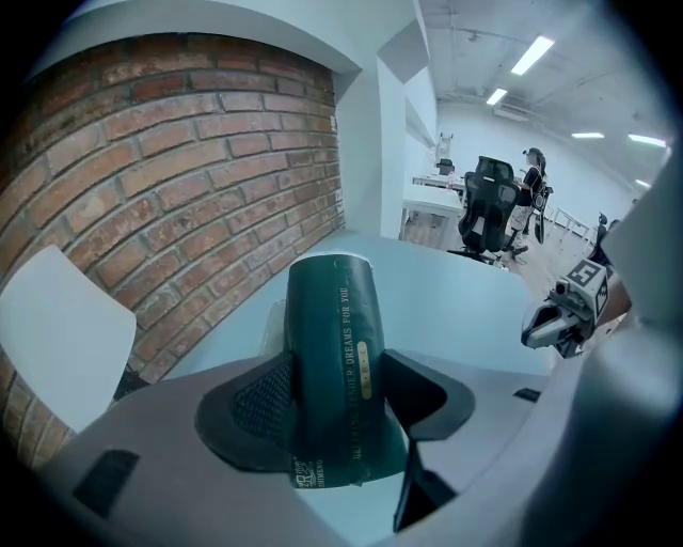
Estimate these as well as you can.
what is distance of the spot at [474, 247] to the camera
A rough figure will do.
1258 mm

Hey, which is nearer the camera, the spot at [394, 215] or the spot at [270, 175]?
the spot at [270, 175]

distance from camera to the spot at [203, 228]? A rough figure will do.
286 mm

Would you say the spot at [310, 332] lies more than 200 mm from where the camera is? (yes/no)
no

